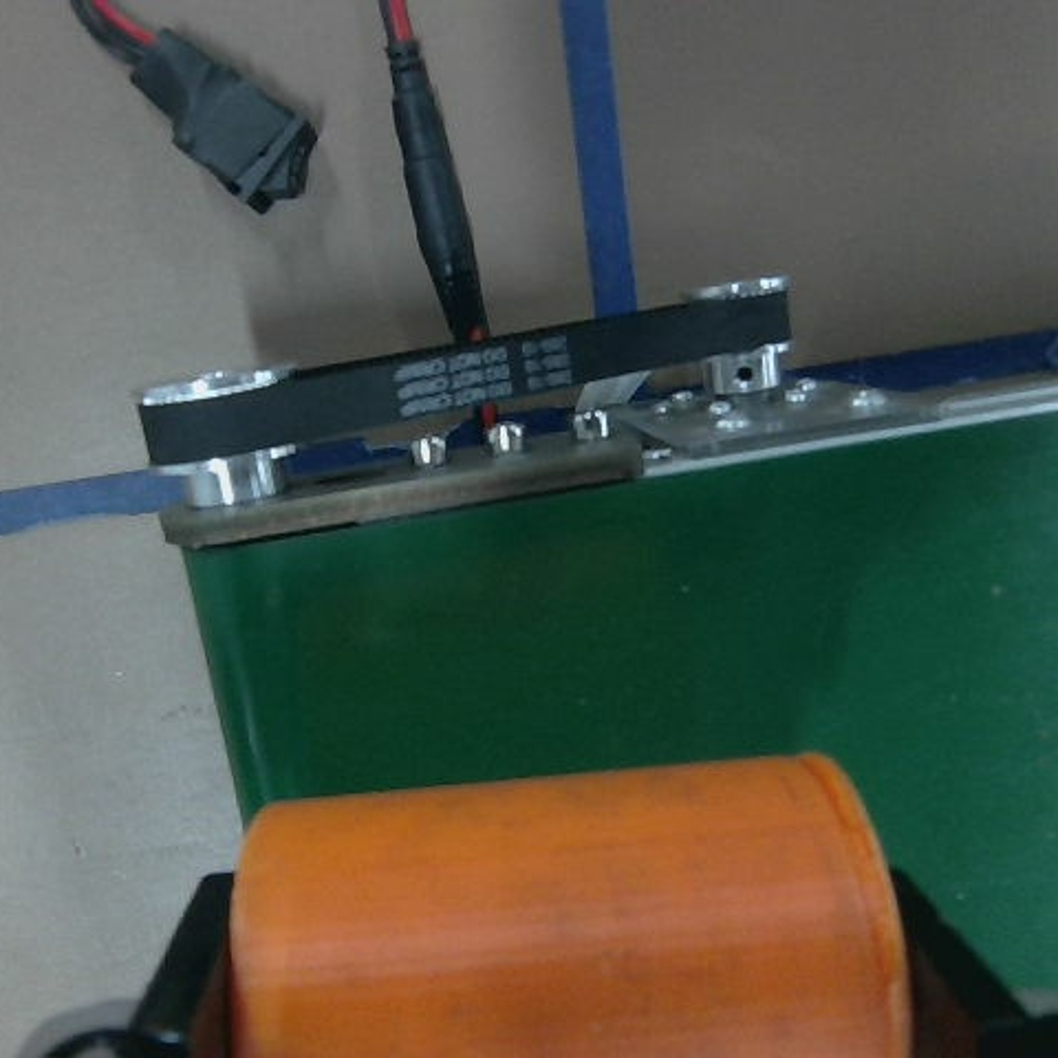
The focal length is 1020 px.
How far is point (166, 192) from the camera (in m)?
0.223
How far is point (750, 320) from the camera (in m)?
0.197
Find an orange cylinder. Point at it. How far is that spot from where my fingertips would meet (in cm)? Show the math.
Where the fingertips would meet: pixel (545, 899), depth ~ 16.0 cm
Orange cylinder: pixel (560, 904), depth ~ 11.2 cm
Ahead = object depth - fingertip depth = 11.2 - 16.0 = -4.8 cm
Right of the fingertips ~ -0.2 cm
Down from the fingertips ~ -1.7 cm
Total distance = sqrt(ahead**2 + right**2 + down**2) = sqrt((-4.8)**2 + (-0.2)**2 + (-1.7)**2) = 5.1 cm
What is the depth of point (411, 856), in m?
0.117
